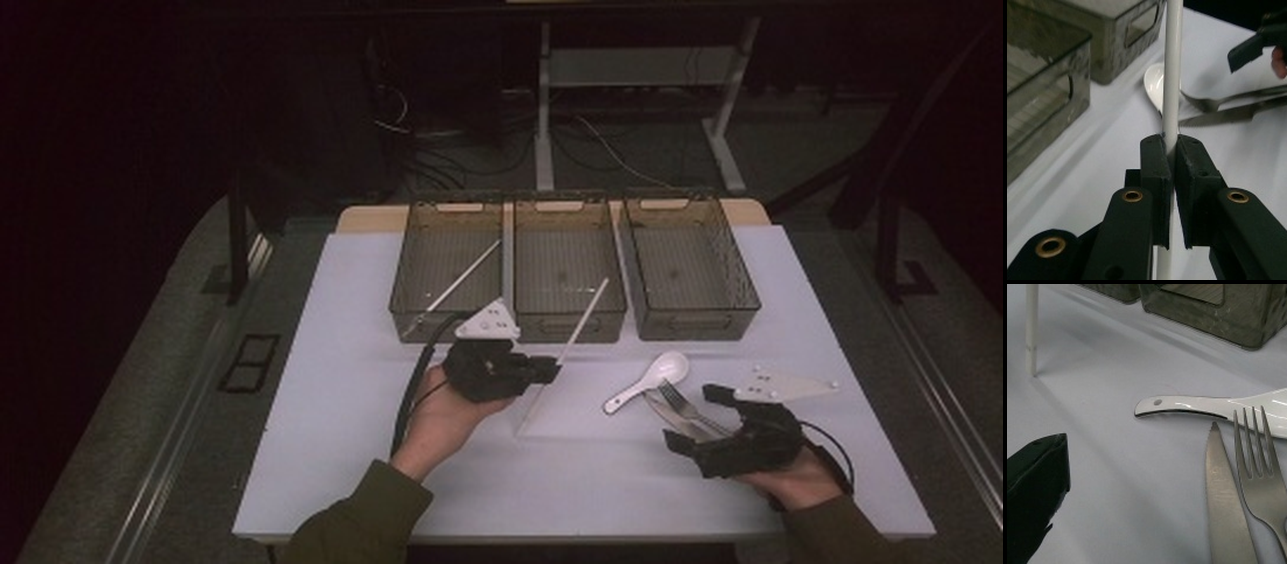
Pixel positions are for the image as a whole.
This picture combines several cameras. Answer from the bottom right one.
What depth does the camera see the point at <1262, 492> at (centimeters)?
13 centimeters
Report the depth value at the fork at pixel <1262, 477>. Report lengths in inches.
6 inches
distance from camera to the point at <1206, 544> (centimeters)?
13 centimeters
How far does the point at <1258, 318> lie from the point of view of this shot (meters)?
0.19 meters
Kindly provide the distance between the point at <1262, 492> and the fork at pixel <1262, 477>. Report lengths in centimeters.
1 centimeter
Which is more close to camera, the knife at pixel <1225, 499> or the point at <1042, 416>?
the knife at pixel <1225, 499>
